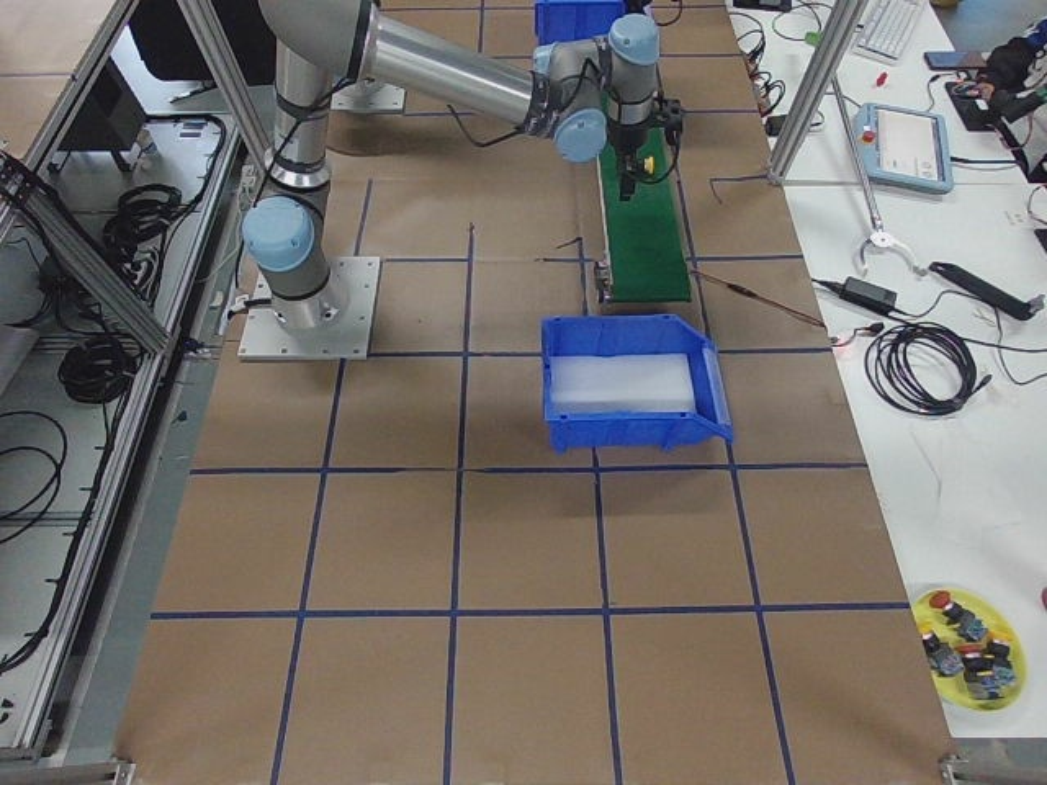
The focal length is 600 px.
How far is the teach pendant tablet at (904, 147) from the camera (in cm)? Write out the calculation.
Edge pixels: (861, 147), (948, 147)
Real size ≈ 22.3 cm
Size in pixels = 948 - 861 = 87 px
Distance = focal length · real size / size in pixels = 600 · 22.3 / 87 = 153.8 cm
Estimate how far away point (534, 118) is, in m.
0.84
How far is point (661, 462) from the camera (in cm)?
106.6
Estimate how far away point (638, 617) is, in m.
0.94
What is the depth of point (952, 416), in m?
1.18
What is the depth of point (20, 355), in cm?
194.0
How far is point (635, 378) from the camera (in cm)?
111.6
